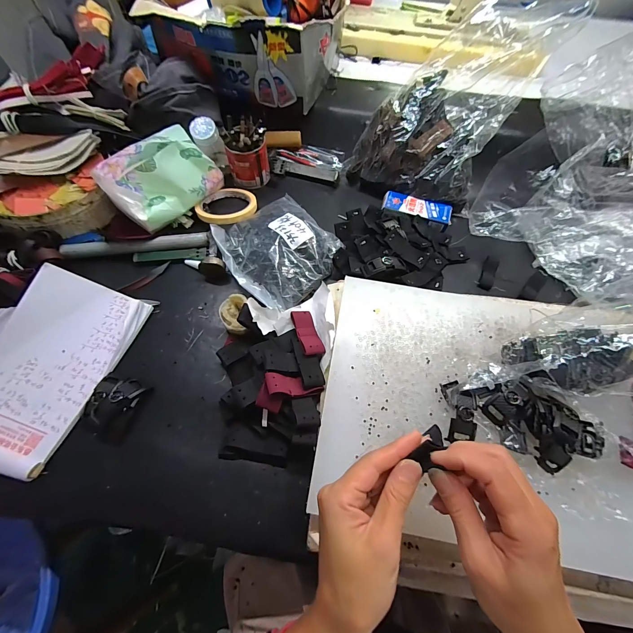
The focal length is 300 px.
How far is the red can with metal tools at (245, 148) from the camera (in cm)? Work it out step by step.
Edge pixels: (240, 116), (258, 189)
Physical size ≈ 11.9 cm
Size in the image = √((258 − 240)² + (189 − 116)²) = 75 px
Distance = focal length × physical size ÷ size in the image = 300 × 11.9 ÷ 75 = 47.6 cm
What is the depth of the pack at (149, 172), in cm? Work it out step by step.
Edge pixels: (115, 206), (196, 145)
Physical size ≈ 14.8 cm
Size in the image = √((196 − 115)² + (206 − 145)²) = 101 px
Distance = focal length × physical size ÷ size in the image = 300 × 14.8 ÷ 101 = 44.0 cm
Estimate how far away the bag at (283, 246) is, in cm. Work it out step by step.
Edge pixels: (212, 226), (299, 304)
Physical size ≈ 16.4 cm
Size in the image = √((299 − 212)² + (304 − 226)²) = 117 px
Distance = focal length × physical size ÷ size in the image = 300 × 16.4 ÷ 117 = 42.1 cm
